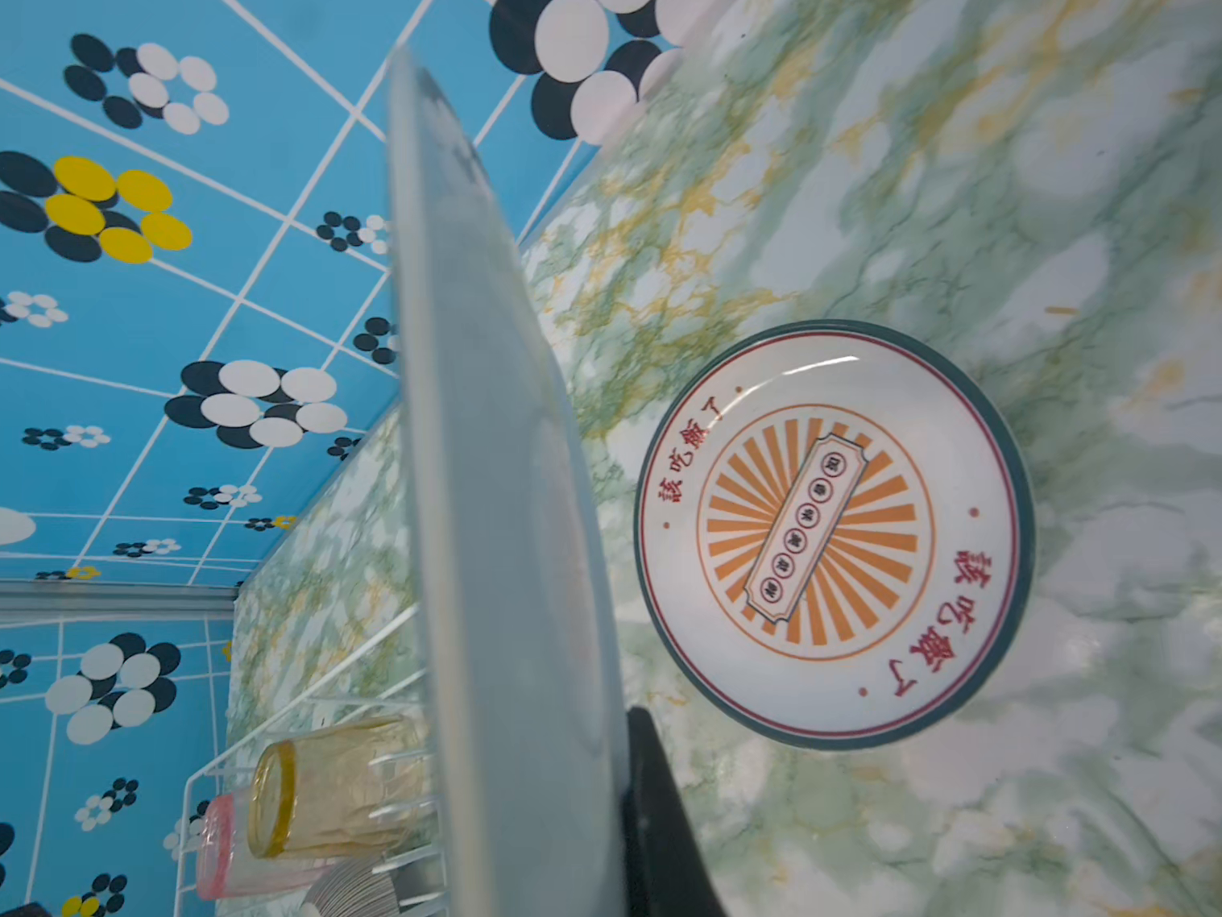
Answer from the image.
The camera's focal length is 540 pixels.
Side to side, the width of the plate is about 0.173 meters.
